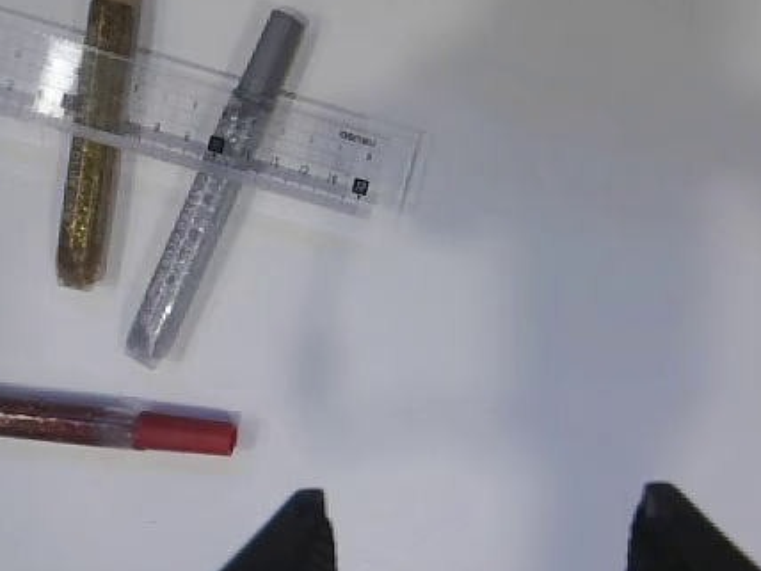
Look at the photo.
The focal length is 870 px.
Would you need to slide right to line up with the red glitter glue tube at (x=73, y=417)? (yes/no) No.
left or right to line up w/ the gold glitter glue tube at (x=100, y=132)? For the gold glitter glue tube at (x=100, y=132), it's left.
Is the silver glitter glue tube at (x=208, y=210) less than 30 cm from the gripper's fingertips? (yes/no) Yes.
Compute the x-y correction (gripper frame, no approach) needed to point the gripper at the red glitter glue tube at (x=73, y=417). To line the gripper up with the red glitter glue tube at (x=73, y=417) in its own frame, it should move 13.8 cm left and 8.1 cm down.
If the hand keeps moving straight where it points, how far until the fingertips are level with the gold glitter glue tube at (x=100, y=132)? Approx. 20.4 cm.
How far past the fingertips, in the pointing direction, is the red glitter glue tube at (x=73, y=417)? The red glitter glue tube at (x=73, y=417) is 16.9 cm ahead.
